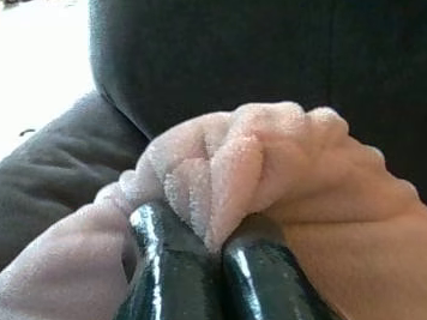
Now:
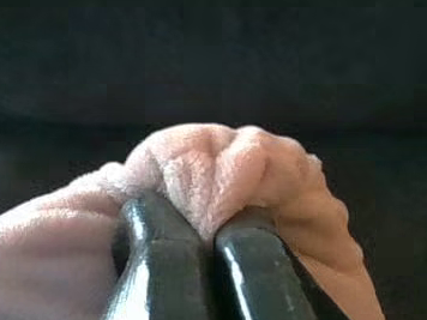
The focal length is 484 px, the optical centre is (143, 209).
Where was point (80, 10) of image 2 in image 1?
out of view
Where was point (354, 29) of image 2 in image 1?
out of view
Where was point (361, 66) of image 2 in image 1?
out of view
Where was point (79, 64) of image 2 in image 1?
out of view
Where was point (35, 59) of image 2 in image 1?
out of view
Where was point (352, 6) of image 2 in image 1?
out of view
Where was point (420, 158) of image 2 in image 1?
out of view
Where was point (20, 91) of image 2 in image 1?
out of view
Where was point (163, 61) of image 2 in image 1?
out of view
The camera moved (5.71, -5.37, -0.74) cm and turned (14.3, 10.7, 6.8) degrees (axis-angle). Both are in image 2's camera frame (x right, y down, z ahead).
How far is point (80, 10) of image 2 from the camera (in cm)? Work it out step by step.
Match in image 1: out of view, so can't triangulate
Depth by eye ≈ 37.7 cm
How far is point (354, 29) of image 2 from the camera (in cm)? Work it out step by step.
Match in image 1: out of view, so can't triangulate
Depth by eye ≈ 31.9 cm
